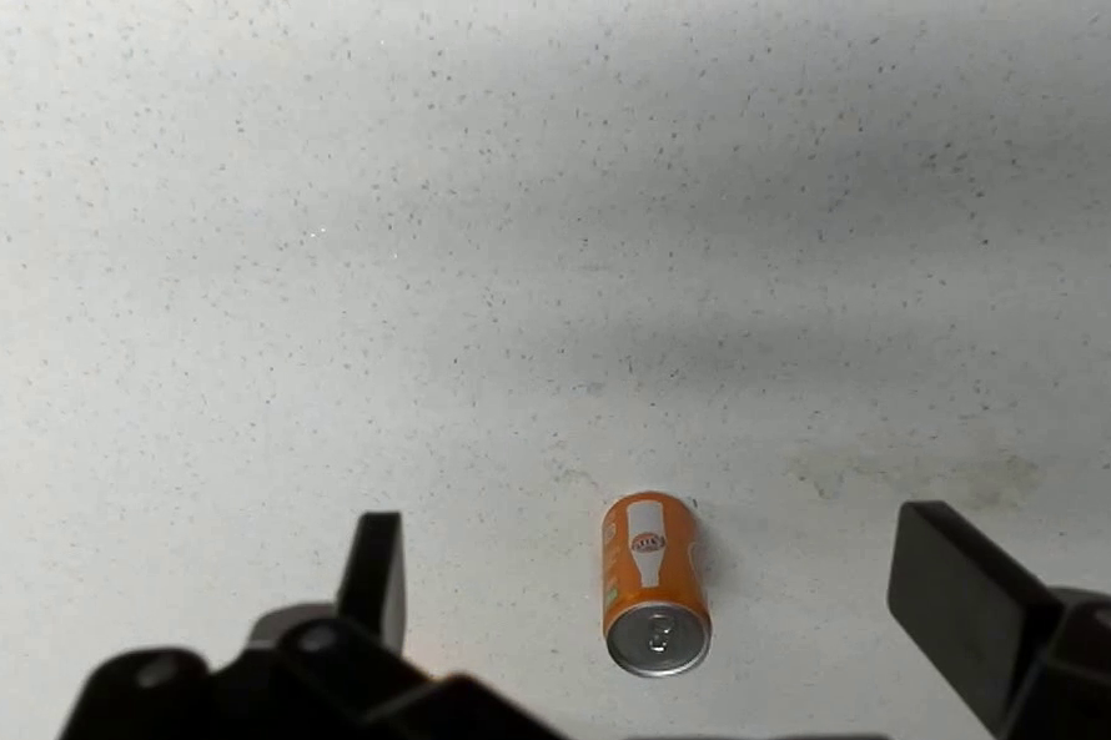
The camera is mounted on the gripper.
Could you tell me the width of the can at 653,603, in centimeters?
4.9
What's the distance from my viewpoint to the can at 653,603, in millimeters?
460
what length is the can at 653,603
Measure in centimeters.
10.5
